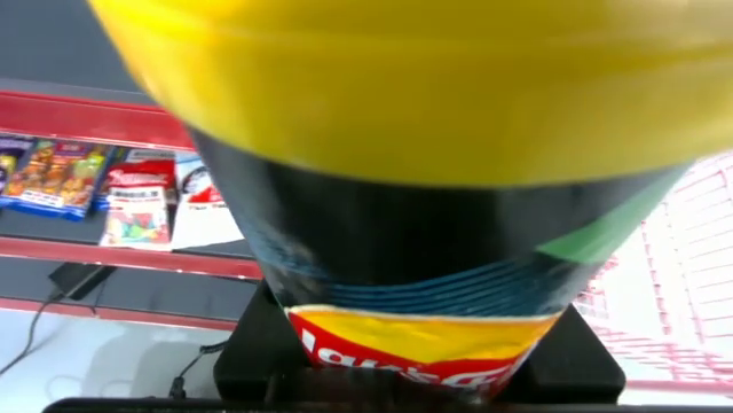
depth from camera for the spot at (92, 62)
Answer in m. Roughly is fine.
0.34m
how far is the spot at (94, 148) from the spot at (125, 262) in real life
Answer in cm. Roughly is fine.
23cm
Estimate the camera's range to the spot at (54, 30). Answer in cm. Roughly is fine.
36cm
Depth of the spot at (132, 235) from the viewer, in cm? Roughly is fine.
69cm
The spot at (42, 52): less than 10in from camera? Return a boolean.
False
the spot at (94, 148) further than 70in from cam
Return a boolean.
False
